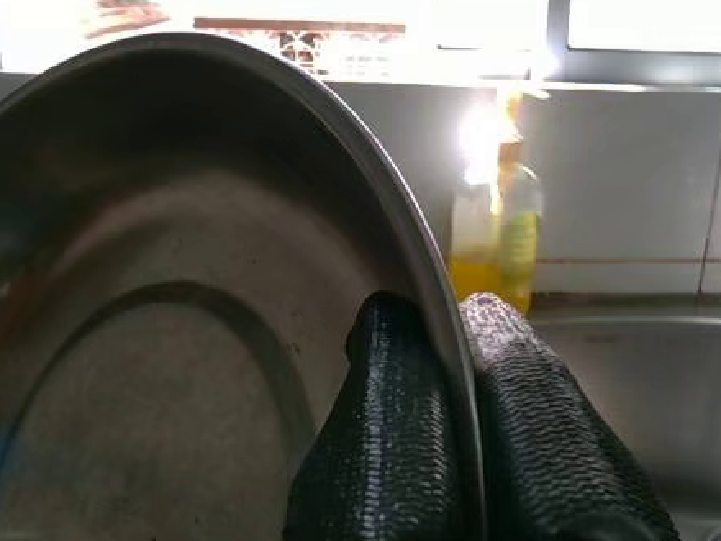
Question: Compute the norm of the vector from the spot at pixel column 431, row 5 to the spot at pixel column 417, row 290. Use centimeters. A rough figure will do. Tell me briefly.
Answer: Looks like 61 cm.

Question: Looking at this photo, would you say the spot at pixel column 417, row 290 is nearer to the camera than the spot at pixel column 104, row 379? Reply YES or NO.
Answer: YES.

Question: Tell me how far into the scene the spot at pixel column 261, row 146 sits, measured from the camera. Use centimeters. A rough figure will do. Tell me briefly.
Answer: Somewhere near 13 cm.

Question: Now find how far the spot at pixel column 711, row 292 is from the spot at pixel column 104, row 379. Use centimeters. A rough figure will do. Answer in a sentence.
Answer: The distance is about 61 cm.

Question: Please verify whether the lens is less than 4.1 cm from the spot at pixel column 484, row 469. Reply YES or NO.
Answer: NO.

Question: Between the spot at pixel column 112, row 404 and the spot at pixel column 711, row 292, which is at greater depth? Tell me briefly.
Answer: The spot at pixel column 711, row 292, I'd say.

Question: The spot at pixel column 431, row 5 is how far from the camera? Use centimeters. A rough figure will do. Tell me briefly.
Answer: Depth: 64 cm.

